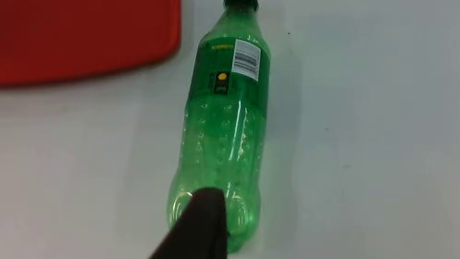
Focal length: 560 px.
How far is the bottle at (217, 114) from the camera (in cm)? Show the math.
Physical size ≈ 6.0 cm
Edge pixels: (185, 110), (264, 122)
Apparent size = √((264 - 185)² + (122 - 110)²) = 80 px
Distance from the camera = focal length · physical size / apparent size = 560 · 6.0 / 80 = 42.0 cm
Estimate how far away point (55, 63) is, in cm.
51.1
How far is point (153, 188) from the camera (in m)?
0.433
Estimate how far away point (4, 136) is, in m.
0.470
